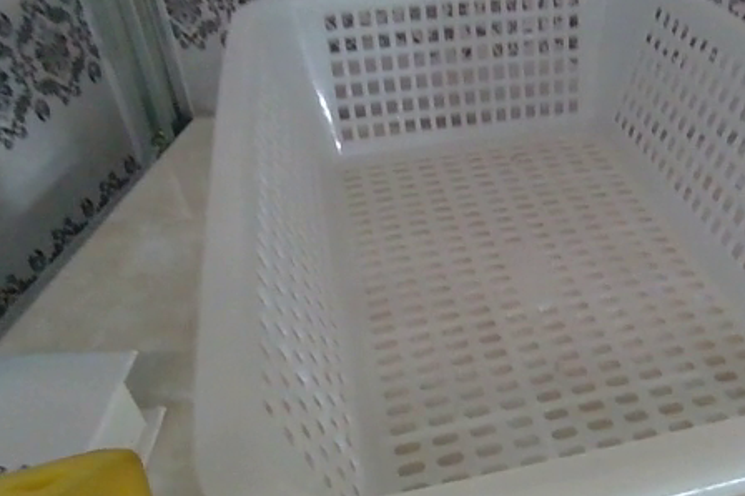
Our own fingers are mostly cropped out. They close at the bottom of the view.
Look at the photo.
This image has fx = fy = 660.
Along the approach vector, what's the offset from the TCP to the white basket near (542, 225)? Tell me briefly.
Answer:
27.0 cm in the pointing direction.
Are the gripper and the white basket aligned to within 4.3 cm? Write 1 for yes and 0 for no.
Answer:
0
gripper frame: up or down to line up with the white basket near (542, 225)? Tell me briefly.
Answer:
It's down.
